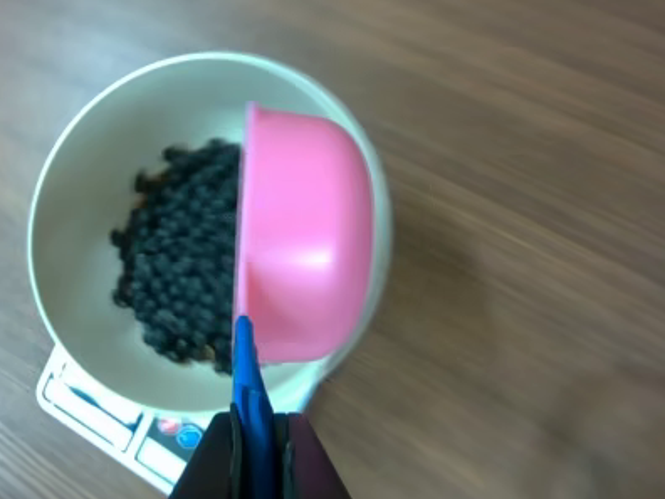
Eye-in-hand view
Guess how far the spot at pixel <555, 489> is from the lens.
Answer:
31.2 centimeters
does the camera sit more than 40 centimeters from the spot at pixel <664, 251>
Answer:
No
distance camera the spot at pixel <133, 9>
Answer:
37.0 centimeters
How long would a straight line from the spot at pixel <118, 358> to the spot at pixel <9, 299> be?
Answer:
15.0 centimeters
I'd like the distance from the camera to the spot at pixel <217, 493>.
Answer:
6.5 centimeters
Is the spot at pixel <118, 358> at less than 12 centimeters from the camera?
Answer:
No
